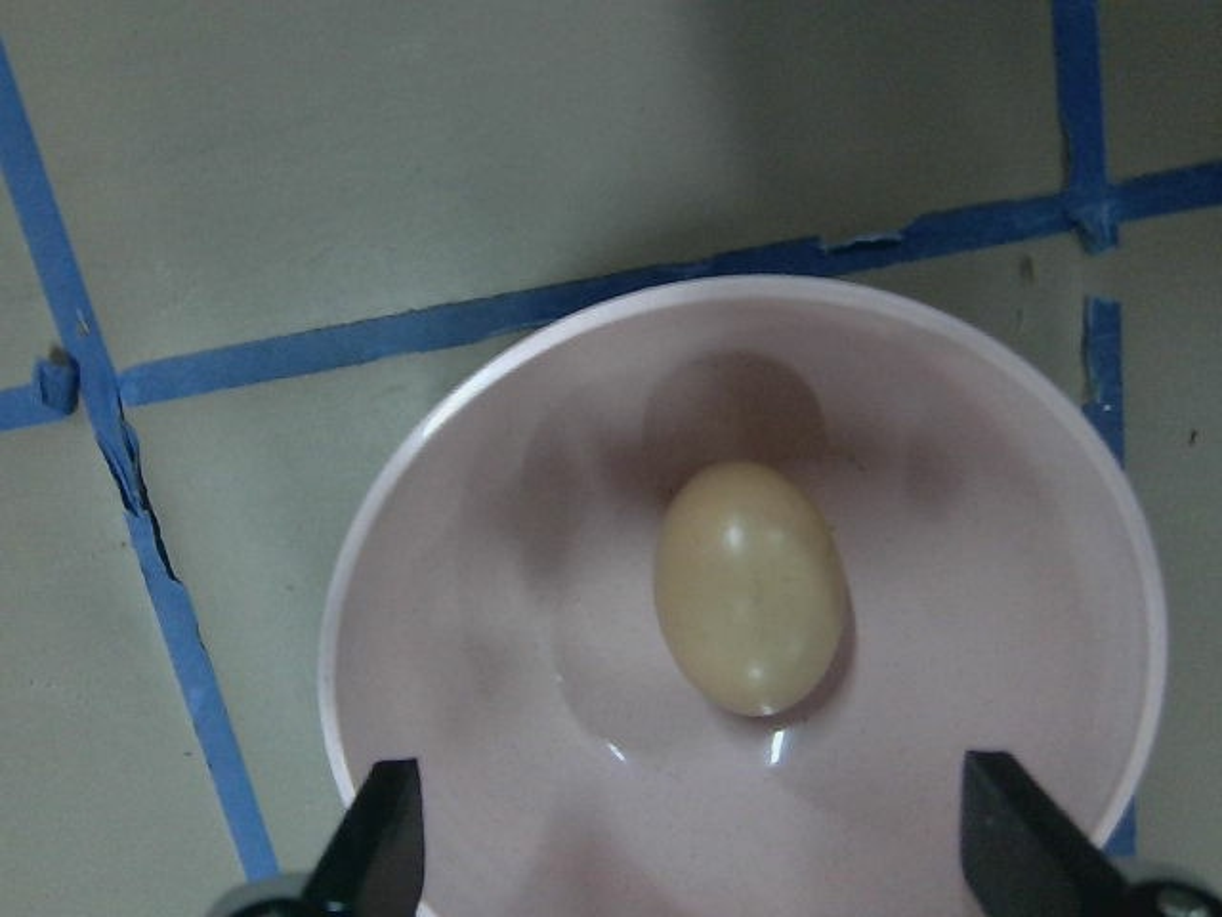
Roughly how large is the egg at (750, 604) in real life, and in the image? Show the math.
Real size ≈ 5.6 cm
Endpoints: (750, 463), (750, 715)
Apparent size = 715 - 463 = 252 px
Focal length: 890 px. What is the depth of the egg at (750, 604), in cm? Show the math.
Distance = focal length × real size / apparent size = 890 × 5.6 / 252 = 19.8 cm
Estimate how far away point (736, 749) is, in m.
0.225
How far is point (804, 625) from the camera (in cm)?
18.7
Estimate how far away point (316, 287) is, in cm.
20.7
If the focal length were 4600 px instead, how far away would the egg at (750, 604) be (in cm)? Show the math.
Distance = focal length × real size / apparent size = 4600 × 5.6 / 252 = 102.2 cm
